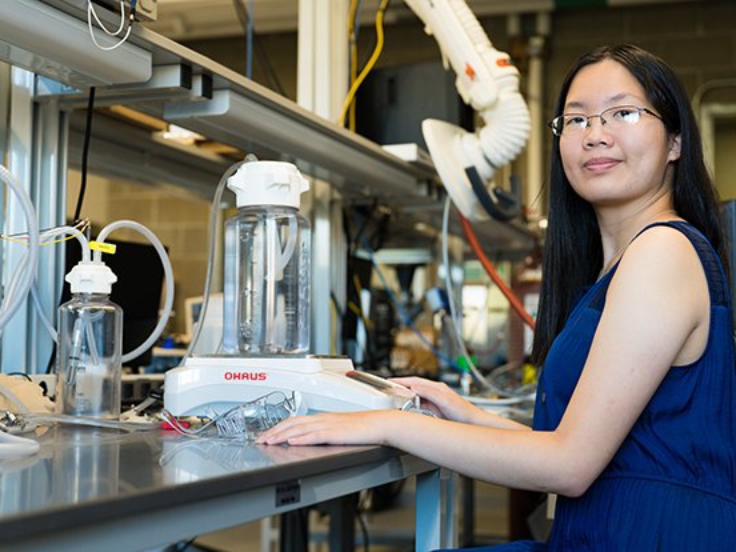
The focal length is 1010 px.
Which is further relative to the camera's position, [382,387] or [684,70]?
[684,70]

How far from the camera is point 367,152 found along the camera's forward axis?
90.4 inches

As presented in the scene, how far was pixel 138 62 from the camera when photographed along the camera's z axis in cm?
147

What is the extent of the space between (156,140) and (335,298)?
66 centimetres

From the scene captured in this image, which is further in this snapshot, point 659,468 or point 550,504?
point 550,504

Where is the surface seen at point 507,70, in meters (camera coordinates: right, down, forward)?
(0.35, -0.52, 2.57)

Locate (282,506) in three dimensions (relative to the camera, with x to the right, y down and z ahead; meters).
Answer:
(-0.09, 0.23, 1.00)

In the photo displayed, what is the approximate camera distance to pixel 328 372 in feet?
4.34

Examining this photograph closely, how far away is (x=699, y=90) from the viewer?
19.3ft

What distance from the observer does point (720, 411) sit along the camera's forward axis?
4.13 feet

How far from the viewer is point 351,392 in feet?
4.25

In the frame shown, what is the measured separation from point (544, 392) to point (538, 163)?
4858mm

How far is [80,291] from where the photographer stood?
1392 mm

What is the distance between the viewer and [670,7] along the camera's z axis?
6.01 metres

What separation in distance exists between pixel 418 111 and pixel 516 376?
1.91 metres

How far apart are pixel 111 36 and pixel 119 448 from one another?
600 mm

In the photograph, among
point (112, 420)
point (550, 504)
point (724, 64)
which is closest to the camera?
point (112, 420)

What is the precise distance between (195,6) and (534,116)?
209 cm

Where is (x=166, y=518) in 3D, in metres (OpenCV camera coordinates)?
(-0.17, 0.20, 0.83)

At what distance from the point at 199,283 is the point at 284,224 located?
505 cm

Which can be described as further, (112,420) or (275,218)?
(275,218)

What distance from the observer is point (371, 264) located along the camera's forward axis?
3.16m

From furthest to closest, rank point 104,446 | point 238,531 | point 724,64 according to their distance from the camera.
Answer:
point 724,64 > point 238,531 > point 104,446
